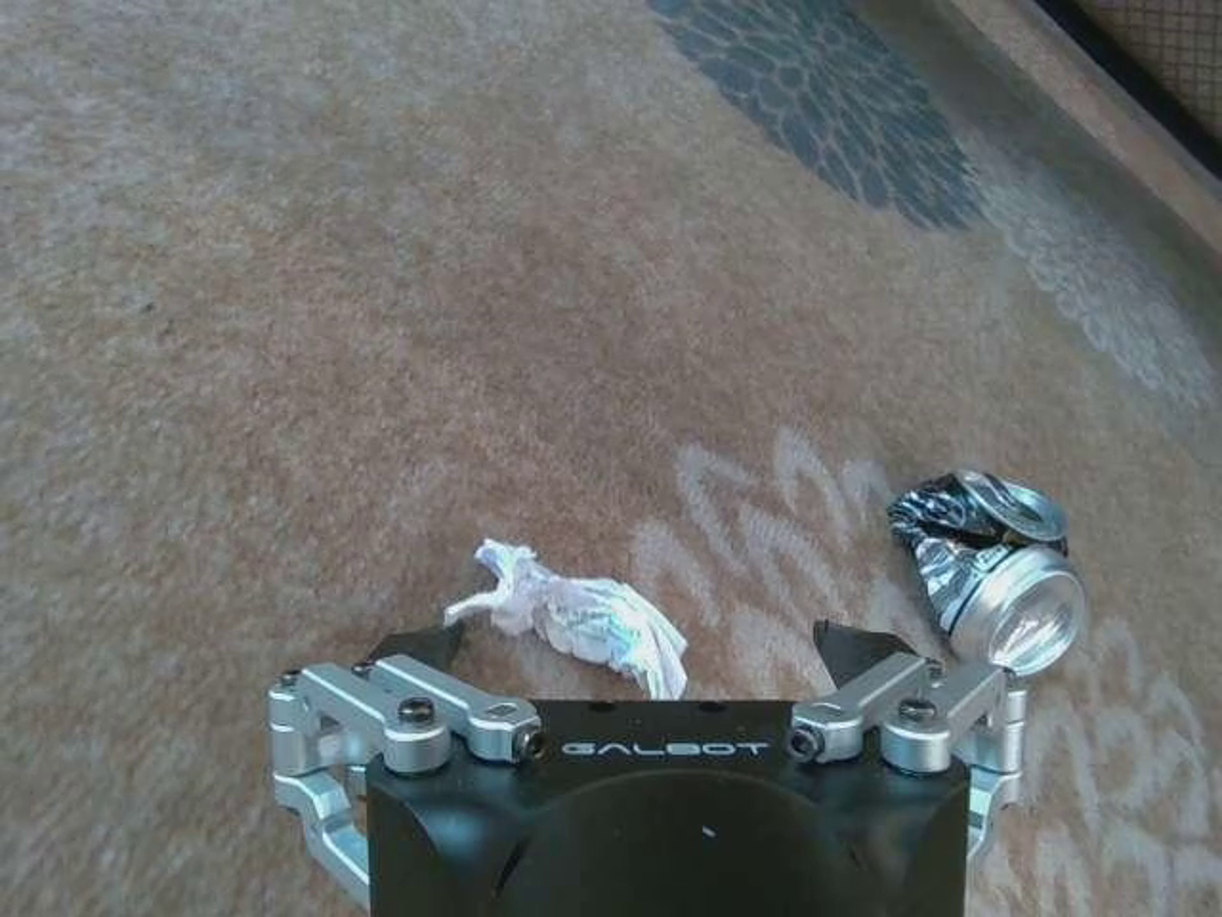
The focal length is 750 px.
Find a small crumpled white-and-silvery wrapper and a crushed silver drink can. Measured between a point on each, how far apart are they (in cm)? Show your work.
Small crumpled white-and-silvery wrapper: at (573, 618), depth: about 22.6 cm
Crushed silver drink can: at (995, 564), depth: about 29.7 cm
Offset across the image: about 16.7 cm
Depth offset = 29.7 - 22.6 = 7.1 cm
Straight-line distance = sqrt(offset across the image^2 + depth offset^2) = sqrt(16.7^2 + 7.1^2) = 18.1 cm
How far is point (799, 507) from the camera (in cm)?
31.8
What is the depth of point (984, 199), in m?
0.64
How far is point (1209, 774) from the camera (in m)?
0.38
